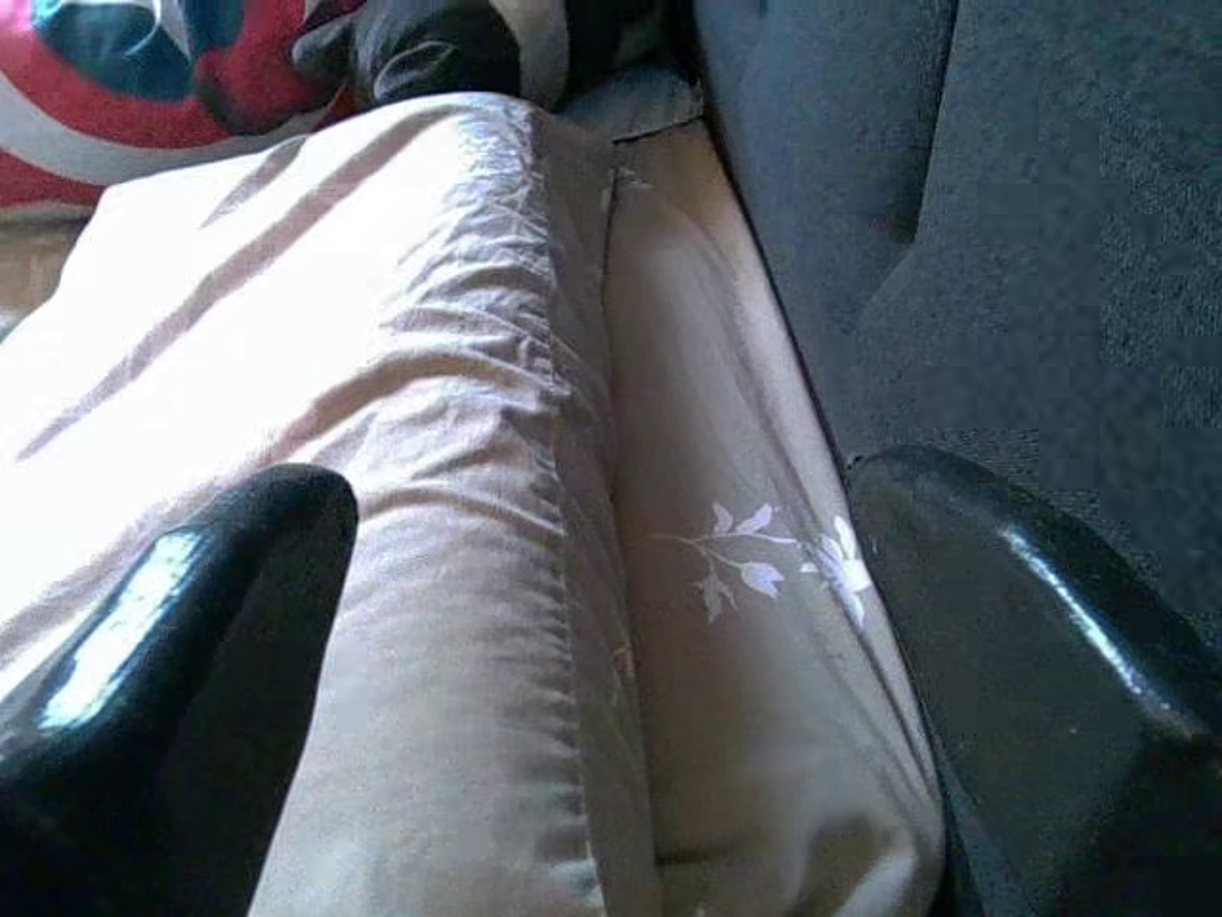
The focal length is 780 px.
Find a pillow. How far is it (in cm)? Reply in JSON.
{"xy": [405, 48], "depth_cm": 58.7}
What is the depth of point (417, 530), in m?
0.28
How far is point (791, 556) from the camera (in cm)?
41.0
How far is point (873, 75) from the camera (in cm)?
28.1
